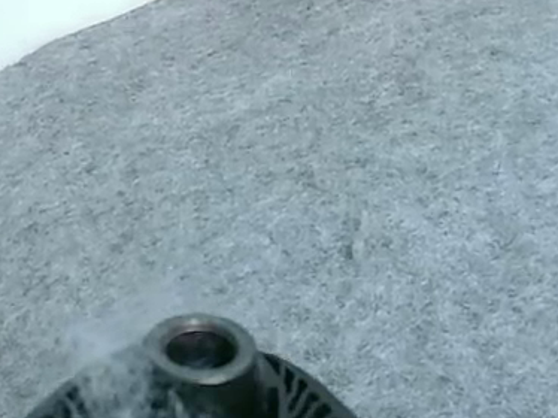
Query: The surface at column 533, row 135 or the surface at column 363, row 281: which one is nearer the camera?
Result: The surface at column 363, row 281
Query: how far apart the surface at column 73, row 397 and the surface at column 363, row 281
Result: ~16.9 cm
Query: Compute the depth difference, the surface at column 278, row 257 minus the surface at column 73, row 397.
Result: ~17.3 cm
